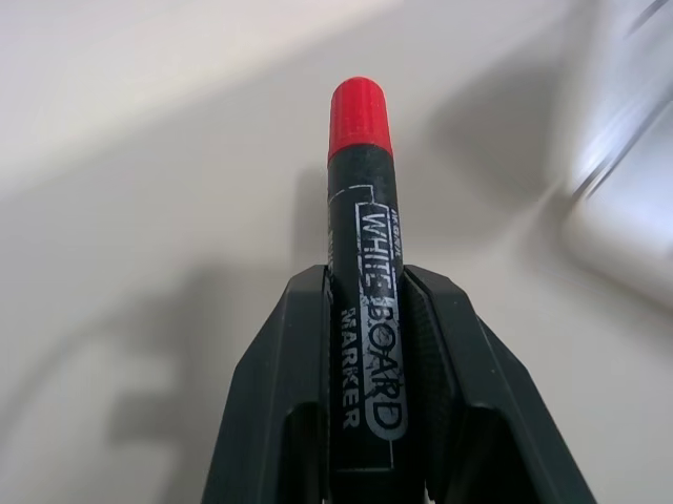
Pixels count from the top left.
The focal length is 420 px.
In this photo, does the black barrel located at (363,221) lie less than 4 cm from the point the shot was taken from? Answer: nope
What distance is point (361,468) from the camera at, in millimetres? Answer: 66 mm
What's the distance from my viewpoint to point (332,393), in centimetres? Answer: 7.3 cm
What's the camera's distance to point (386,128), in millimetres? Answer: 113 mm
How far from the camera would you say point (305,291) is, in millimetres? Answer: 77 mm
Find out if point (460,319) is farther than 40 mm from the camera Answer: yep
